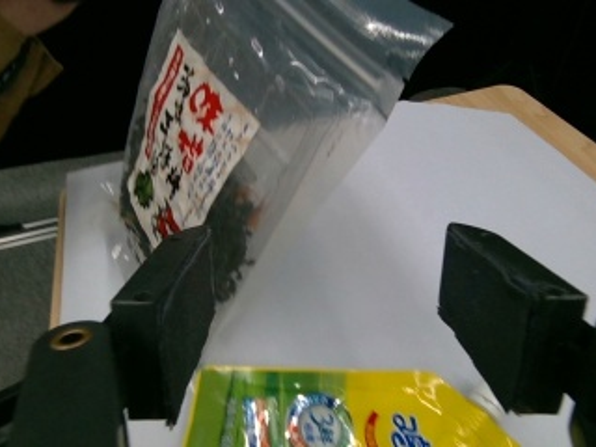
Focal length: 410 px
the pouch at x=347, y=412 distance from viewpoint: 25.1 centimeters
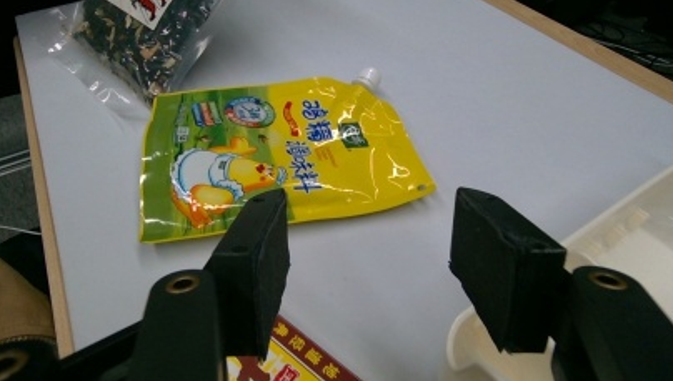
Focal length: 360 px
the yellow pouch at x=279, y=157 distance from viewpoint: 27.3 centimeters
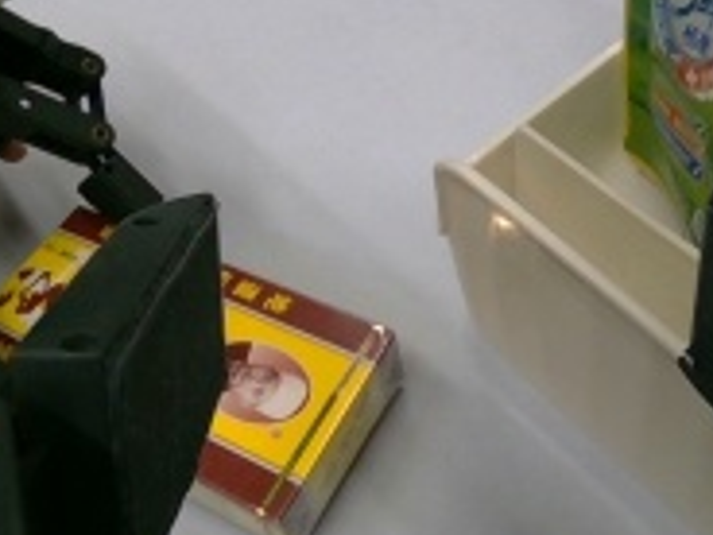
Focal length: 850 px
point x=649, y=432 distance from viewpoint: 19.0 centimeters
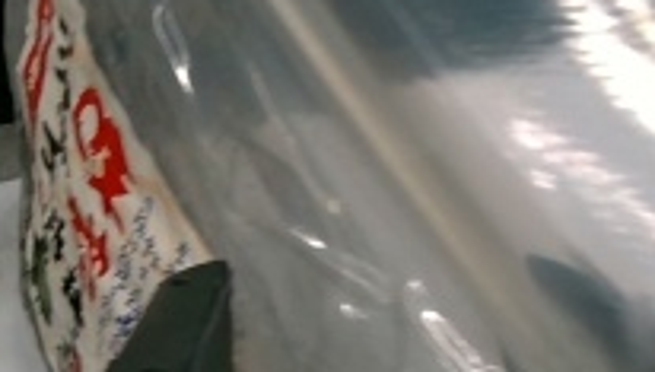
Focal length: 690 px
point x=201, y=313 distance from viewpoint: 8.4 centimeters
